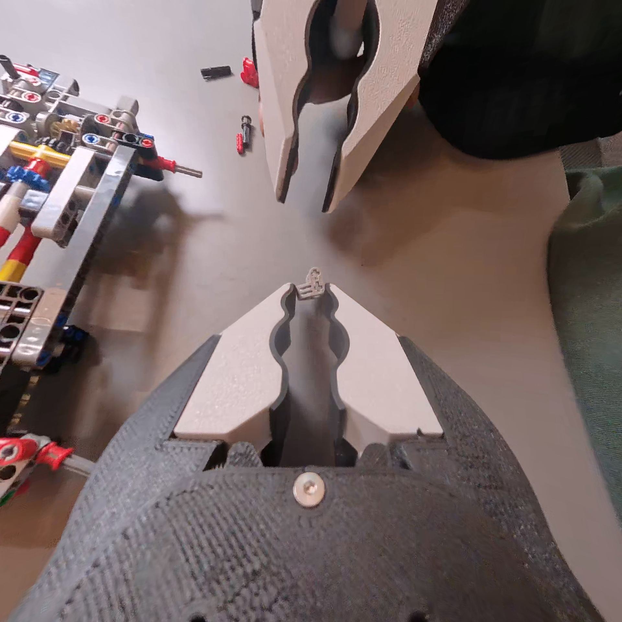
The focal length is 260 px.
Tell me the distance from the viewpoint to the small grey lego connector at [311, 285].
[a] 8.3in [b] 5.7in [c] 2.8in [d] 4.0in
-> [b]
The point at [287, 51] is how far from the camera?
[a] 2.7in [b] 4.1in [c] 6.0in
-> [b]
Check whether the point at [611, 194] lies at a greater depth than the point at [57, 150].
[a] Yes [b] No
-> [a]
I'm wondering how far the small grey lego connector at [311, 285] is from the point at [69, 236].
[a] 8.5in [b] 12.8in [c] 3.8in [d] 5.7in
-> [d]
How far does the point at [616, 462] lie from the point of view of this shot?
[a] 5.5in [b] 3.0in
-> [a]
Camera distance of the point at [596, 503]?
[a] 5.6in [b] 2.8in
-> [a]
What's the straight distance from the point at [596, 503] over to the point at [287, 51]?
[a] 18.2in [b] 3.6in [c] 10.6in [d] 6.2in
-> [c]
